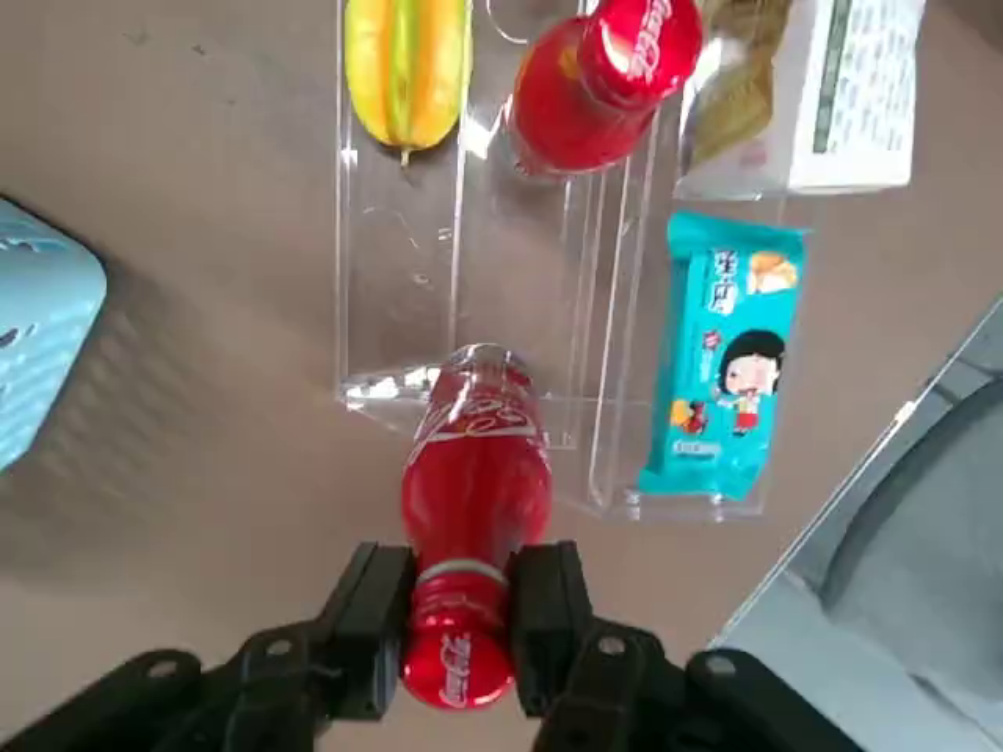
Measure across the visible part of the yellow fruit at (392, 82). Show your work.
Real span ≈ 6.6 cm
Edge pixels: (348, 82), (467, 82)
Span in pixels = 467 - 348 = 119 px
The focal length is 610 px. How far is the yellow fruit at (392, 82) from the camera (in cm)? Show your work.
Depth = focal length · real span / span in pixels = 610 · 6.6 / 119 = 33.8 cm
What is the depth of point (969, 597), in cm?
92.3
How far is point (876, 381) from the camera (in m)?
0.462
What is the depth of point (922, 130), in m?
0.416
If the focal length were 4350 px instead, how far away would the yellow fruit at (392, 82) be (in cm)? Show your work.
Depth = focal length · real span / span in pixels = 4350 · 6.6 / 119 = 241.3 cm
